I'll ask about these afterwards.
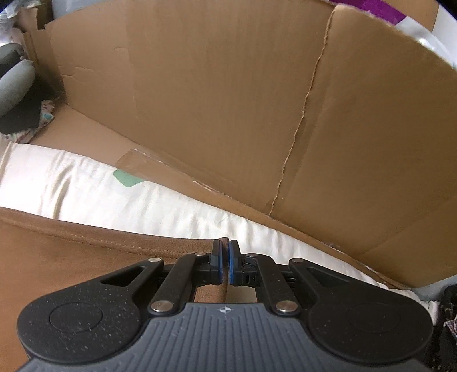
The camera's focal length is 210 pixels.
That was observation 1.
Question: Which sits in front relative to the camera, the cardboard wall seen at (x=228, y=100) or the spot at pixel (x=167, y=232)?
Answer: The cardboard wall seen at (x=228, y=100)

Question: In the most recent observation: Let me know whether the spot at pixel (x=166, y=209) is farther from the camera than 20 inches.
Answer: No

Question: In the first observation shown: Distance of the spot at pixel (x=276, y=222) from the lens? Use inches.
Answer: Roughly 8.8 inches

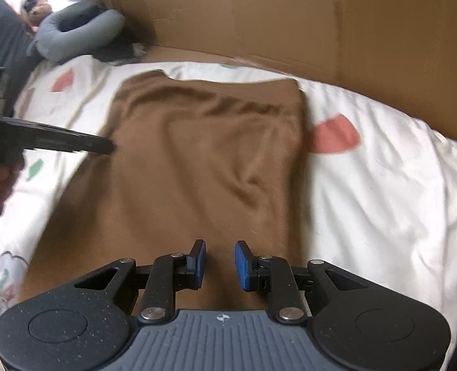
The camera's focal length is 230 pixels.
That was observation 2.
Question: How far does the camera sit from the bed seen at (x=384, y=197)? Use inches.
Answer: Roughly 6.8 inches

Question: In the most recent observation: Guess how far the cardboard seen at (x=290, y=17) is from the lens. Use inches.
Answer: Roughly 10.3 inches

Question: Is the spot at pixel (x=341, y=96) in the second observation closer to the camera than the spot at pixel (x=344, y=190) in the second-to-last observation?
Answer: No

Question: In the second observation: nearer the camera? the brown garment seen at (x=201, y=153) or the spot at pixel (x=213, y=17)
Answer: The brown garment seen at (x=201, y=153)

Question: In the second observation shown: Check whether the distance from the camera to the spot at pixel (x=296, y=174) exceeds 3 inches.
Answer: Yes

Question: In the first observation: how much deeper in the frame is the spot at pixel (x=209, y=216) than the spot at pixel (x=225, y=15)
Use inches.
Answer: Roughly 4.1 inches

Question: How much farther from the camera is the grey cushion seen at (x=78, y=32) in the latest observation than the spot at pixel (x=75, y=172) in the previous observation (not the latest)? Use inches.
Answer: 6.9 inches

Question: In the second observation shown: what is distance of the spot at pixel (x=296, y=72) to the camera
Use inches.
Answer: Roughly 12.8 inches

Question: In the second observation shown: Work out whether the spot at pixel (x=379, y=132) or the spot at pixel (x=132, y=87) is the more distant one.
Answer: The spot at pixel (x=132, y=87)

